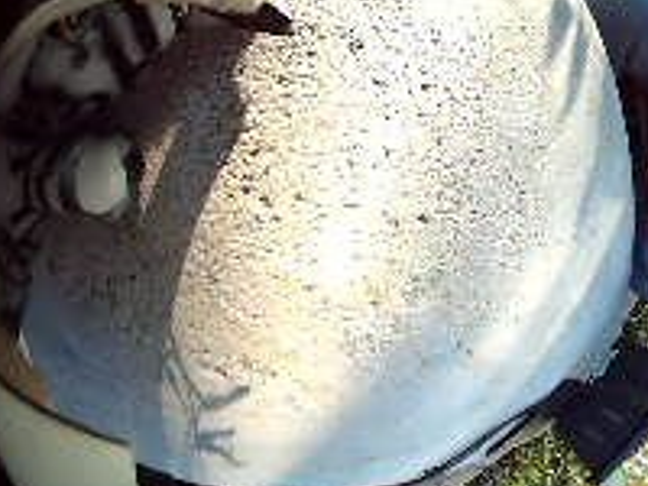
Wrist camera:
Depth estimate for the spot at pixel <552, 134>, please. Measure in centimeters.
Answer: Approx. 9.9 centimeters
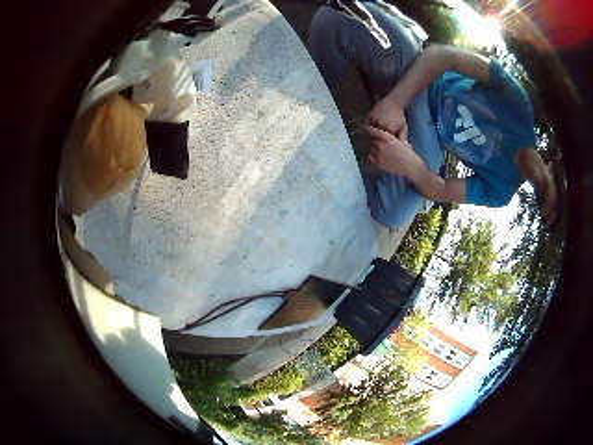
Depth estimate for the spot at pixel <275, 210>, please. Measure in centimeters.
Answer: Approx. 21.5 centimeters
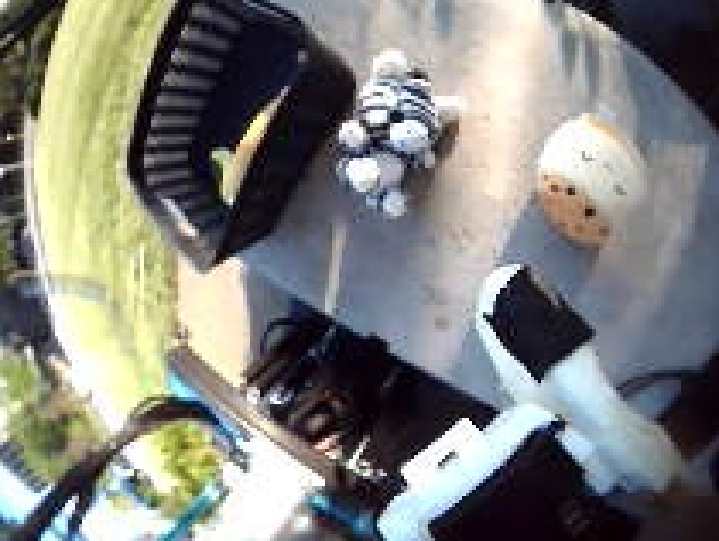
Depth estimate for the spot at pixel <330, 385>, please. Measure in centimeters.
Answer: Approx. 58.0 centimeters
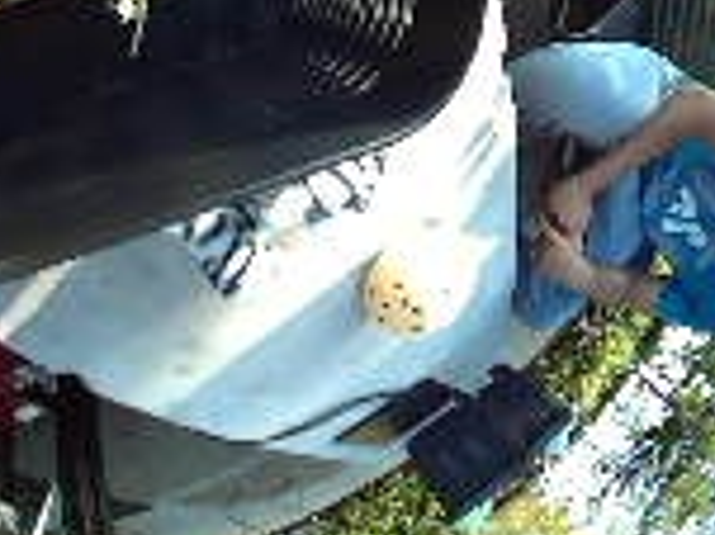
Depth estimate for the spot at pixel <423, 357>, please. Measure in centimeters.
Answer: Approx. 73.6 centimeters
